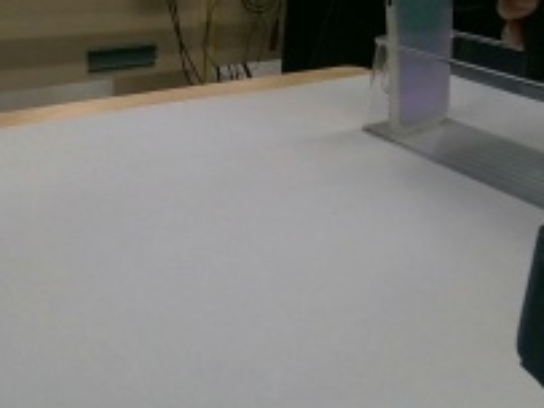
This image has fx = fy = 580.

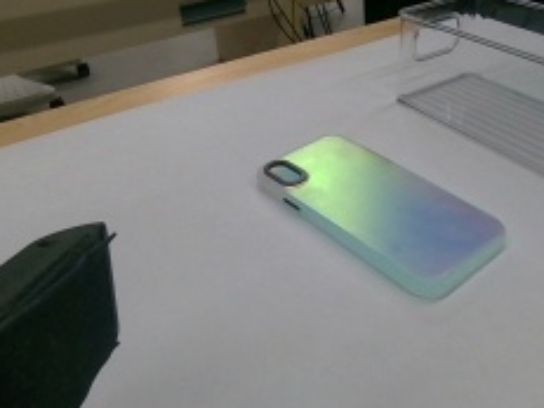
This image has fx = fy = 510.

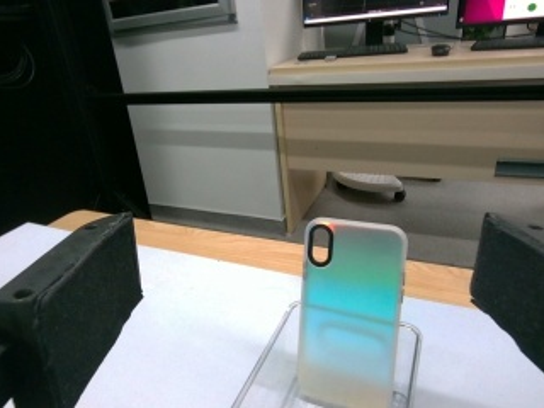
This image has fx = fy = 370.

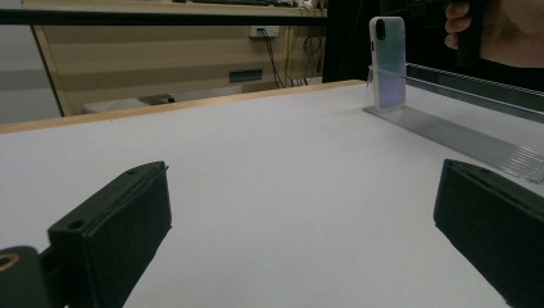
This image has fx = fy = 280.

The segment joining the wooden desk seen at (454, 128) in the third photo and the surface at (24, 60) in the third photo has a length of 1.555 m.
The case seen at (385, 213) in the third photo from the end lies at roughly 0.293 m from the camera.
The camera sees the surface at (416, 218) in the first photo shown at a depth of 0.364 m.
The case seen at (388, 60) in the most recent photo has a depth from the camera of 0.442 m.
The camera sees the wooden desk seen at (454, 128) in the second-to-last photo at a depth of 1.265 m.
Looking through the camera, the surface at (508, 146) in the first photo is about 0.443 m away.
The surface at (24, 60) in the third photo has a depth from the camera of 1.333 m.
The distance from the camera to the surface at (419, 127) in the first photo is 0.463 m.
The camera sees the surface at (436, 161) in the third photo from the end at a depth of 0.349 m.
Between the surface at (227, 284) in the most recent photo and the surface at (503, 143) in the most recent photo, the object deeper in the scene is the surface at (503, 143) in the most recent photo.
